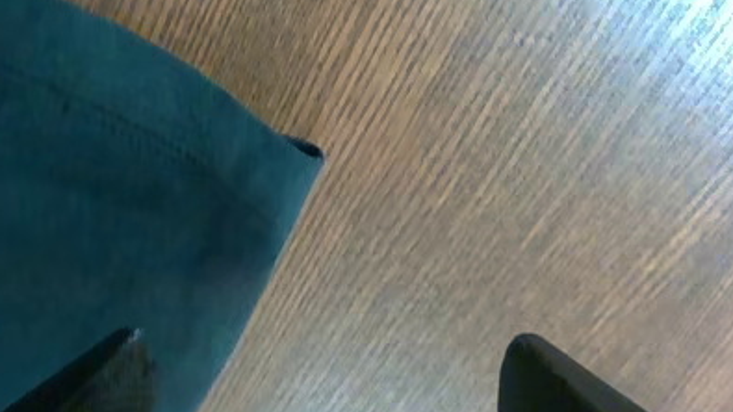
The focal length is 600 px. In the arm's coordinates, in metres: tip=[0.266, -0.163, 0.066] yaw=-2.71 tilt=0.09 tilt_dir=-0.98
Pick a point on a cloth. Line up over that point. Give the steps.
Cloth: pixel (15, 192)
Going straight down, the gripper lands at: (330, 175)
Error right in the image ≈ -0.089 m
Error up in the image ≈ -0.006 m
Image right, in the arm's axes = (cos(yaw), sin(yaw)) = (cos(-2.71), sin(-2.71)) = (-0.908, -0.418)
Image up, in the arm's axes = (-sin(yaw), cos(yaw)) = (0.418, -0.908)
Move = error right · image right + error up · image up = -0.089 · (-0.908, -0.418) + (-0.006) · (0.418, -0.908) = (0.078, 0.043) m
New position = tip + move = (0.266, -0.163) + (0.078, 0.043) = (0.344, -0.120) m
Distance to move = √(0.078² + 0.043²) = 0.089 m
Lined up to begin with (within 0.02 m)? 0.089 ≥ 0.02, so no
